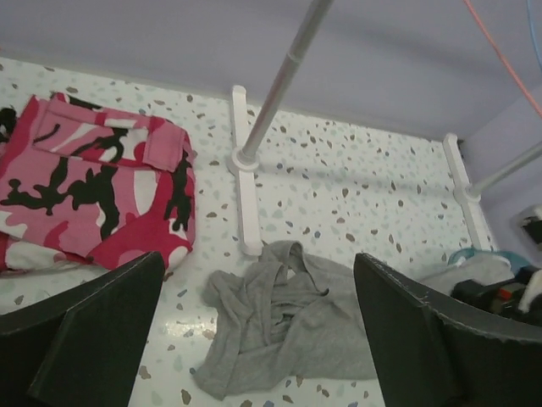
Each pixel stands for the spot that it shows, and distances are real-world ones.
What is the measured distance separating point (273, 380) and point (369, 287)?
0.39m

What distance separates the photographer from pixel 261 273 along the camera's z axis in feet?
1.71

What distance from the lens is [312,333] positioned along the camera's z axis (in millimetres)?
497

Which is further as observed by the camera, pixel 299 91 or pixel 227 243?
pixel 299 91

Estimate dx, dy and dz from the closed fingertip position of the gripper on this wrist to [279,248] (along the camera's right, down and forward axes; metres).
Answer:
(0.013, 0.045, 0.405)

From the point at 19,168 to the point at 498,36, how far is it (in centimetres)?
87.7

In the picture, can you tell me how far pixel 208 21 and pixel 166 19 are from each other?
73 mm

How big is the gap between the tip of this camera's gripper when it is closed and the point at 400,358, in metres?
0.07

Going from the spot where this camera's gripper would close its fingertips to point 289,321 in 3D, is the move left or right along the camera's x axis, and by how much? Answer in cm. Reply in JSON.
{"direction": "right", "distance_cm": 2.8}

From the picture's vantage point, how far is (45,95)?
1.843ft

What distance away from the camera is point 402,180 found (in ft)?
2.53

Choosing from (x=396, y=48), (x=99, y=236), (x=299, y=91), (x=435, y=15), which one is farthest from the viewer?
(x=299, y=91)

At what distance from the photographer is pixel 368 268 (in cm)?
12.7

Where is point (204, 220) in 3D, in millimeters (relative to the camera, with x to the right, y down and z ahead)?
(-121, 25, 555)

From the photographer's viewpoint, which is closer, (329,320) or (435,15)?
(329,320)

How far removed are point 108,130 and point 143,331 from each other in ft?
1.65

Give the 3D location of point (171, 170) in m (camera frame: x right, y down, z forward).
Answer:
(-0.169, -0.057, 0.531)

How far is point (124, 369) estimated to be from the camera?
108 millimetres

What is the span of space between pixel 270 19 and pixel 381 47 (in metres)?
0.23

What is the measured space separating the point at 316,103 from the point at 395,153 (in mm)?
229

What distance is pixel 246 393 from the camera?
0.46 metres

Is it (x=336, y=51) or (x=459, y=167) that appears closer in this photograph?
(x=336, y=51)

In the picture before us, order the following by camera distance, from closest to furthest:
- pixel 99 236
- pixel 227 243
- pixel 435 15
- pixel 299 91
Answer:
pixel 99 236, pixel 227 243, pixel 435 15, pixel 299 91

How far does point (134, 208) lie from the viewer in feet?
1.63

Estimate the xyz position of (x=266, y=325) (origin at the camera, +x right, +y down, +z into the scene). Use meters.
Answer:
(-0.015, 0.177, 0.491)

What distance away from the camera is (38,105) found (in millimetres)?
504

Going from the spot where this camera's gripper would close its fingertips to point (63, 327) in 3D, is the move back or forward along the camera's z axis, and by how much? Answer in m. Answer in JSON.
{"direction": "back", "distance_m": 0.071}
